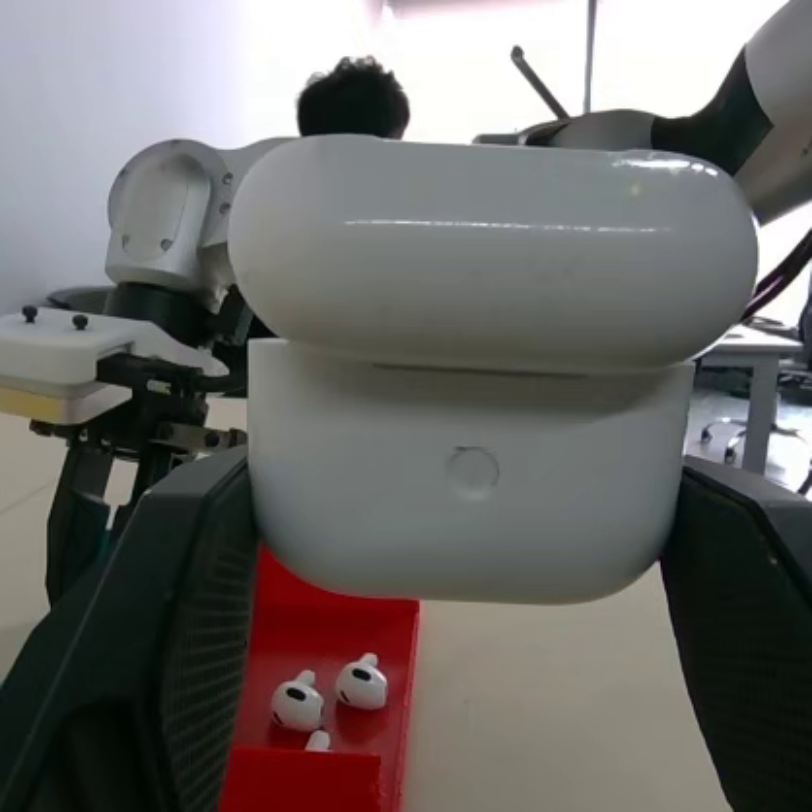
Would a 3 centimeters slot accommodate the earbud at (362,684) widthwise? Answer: Yes
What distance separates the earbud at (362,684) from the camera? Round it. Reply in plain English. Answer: About 26 centimeters from the camera.
